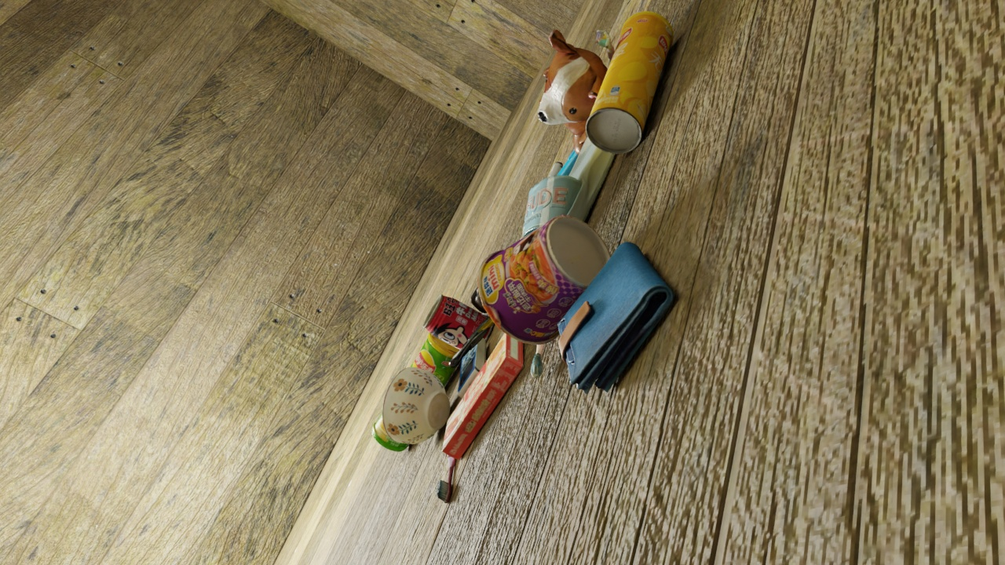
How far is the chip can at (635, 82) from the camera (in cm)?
92.3
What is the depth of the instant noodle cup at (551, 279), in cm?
71.1
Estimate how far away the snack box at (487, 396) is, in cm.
87.6
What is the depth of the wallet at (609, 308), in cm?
59.4
